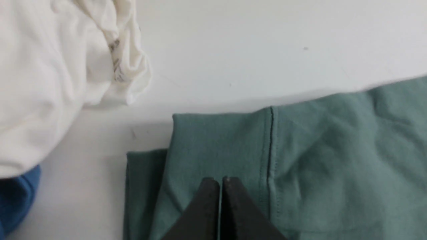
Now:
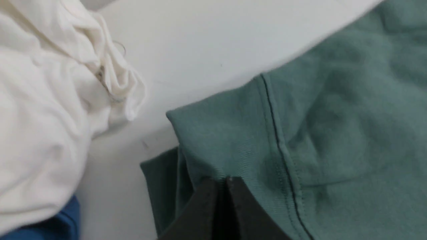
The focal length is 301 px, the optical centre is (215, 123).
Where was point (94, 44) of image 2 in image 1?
[118, 15]
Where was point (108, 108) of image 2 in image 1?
[108, 83]
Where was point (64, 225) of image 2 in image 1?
[21, 190]
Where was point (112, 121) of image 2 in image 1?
[108, 97]
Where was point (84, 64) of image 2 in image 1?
[102, 30]
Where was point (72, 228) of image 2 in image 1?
[28, 196]
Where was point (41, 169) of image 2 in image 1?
[21, 122]
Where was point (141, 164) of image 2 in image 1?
[128, 153]
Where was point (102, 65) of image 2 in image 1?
[118, 39]
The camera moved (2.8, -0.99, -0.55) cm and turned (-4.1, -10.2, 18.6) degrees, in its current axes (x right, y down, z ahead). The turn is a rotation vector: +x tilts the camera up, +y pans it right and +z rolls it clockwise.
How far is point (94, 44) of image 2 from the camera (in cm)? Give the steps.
Match in image 1: (118, 15)
Lens distortion: small
With the camera's turn undone = (118, 15) rotated by (4.1, 10.2, -18.6) degrees = (141, 24)
Disparity in x = 141 − 94 = 47 px
Pixels from centre = 141 − 215 = -74 px
Depth = (focal length × move right − pixels from centre × move ahead) / disparity = (301 × 2.8 − (-74) × (-0.55)) / 47 = (842.8 − 40.7) / 47 = 802.1 / 47 = 17.1 cm
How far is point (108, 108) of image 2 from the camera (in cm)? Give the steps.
Match in image 1: (108, 83)
Lens distortion: small
With the camera's turn undone = (108, 83) rotated by (4.1, 10.2, -18.6) degrees = (154, 90)
Disparity in x = 154 − 108 = 46 px
Pixels from centre = 154 − 215 = -61 px
Depth = (focal length × move right − pixels from centre × move ahead) / disparity = (301 × 2.8 − (-61) × (-0.55)) / 46 = (842.8 − 33.55) / 46 = 809.25 / 46 = 17.6 cm
